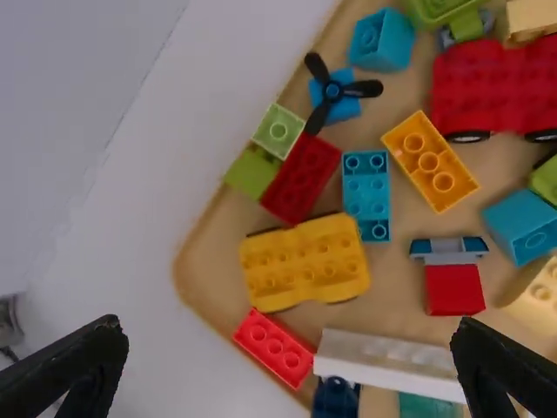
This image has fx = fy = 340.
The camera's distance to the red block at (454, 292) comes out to 22 cm.
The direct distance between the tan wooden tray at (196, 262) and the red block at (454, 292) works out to 20 cm.
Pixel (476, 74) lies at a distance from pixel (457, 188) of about 7 cm.
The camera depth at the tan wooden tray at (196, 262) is 29 cm.
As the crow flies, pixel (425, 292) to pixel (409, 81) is 15 cm.
